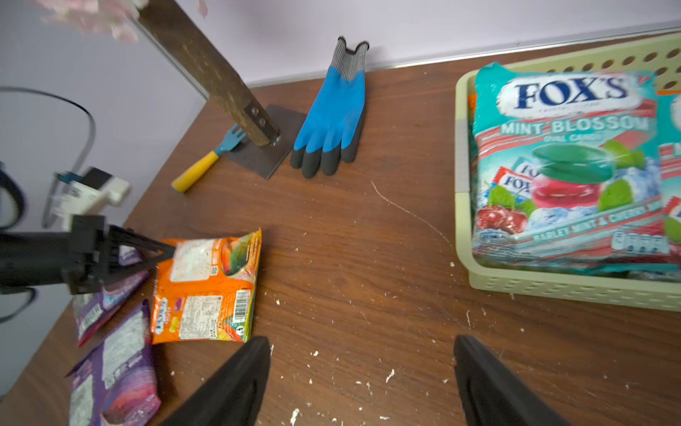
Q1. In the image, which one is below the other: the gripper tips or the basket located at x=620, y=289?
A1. the gripper tips

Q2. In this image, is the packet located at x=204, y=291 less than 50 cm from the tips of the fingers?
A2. yes

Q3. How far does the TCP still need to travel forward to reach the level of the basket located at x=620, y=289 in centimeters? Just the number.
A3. 6.4

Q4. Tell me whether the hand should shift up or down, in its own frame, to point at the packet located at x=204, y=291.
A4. down

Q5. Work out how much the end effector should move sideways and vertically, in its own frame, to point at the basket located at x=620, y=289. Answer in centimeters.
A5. right by 18.5 / down by 2.8

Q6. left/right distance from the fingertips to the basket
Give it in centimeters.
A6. right by 18.5

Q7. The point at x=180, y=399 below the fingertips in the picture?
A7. yes

